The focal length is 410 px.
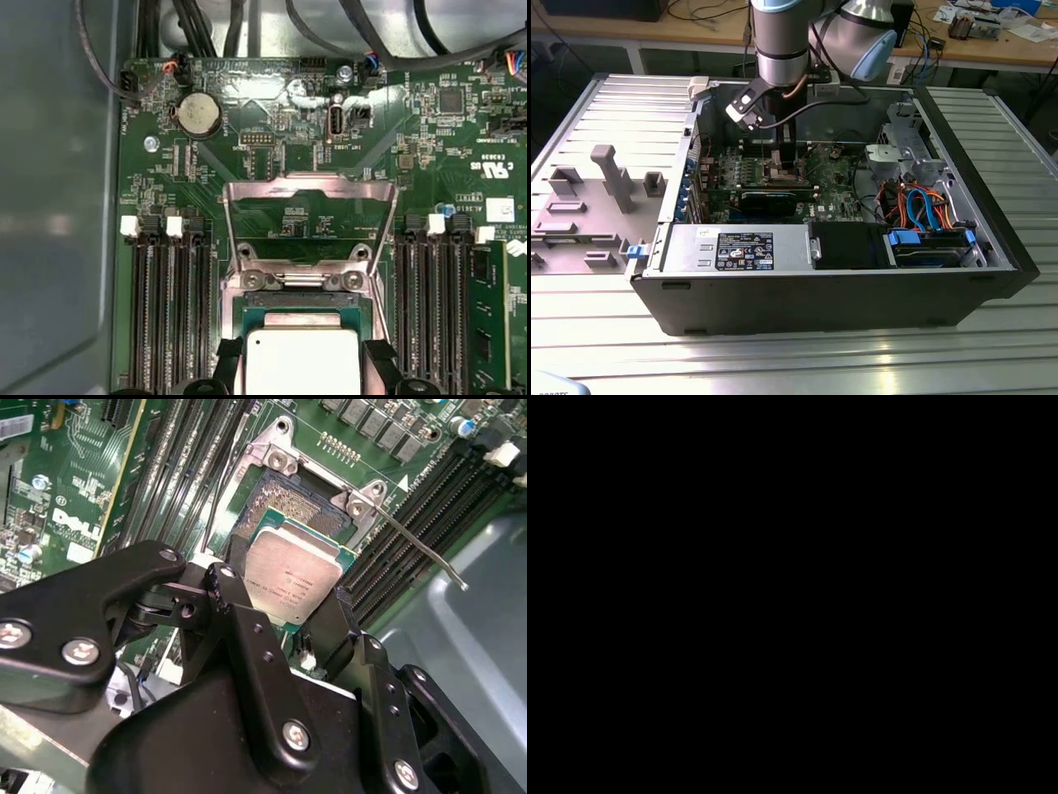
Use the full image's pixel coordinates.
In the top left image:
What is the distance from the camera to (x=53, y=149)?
0.150 meters

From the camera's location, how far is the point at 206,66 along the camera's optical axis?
20.2cm

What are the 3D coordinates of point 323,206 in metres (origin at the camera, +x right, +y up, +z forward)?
(0.029, -0.004, 0.193)

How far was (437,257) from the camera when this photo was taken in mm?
184

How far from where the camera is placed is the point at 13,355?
5.06 inches

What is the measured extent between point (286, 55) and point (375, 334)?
0.482 feet

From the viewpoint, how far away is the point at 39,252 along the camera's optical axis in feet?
0.467

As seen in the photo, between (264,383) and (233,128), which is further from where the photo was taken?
(233,128)

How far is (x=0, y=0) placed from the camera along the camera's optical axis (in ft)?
0.393

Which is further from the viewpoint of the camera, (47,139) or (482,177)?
(482,177)

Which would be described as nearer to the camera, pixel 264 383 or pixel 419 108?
pixel 264 383

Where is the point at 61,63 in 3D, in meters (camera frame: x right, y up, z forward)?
(-0.076, 0.050, 0.154)

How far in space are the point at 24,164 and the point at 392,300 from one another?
159 mm

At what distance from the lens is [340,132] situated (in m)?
0.183

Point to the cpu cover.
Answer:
[310,186]

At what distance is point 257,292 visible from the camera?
0.539 ft

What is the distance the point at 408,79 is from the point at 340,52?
1.43 inches

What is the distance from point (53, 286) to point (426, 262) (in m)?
0.157
